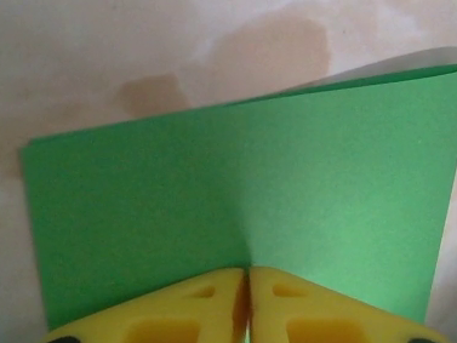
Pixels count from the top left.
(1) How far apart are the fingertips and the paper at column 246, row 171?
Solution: Approximately 0.027 m.
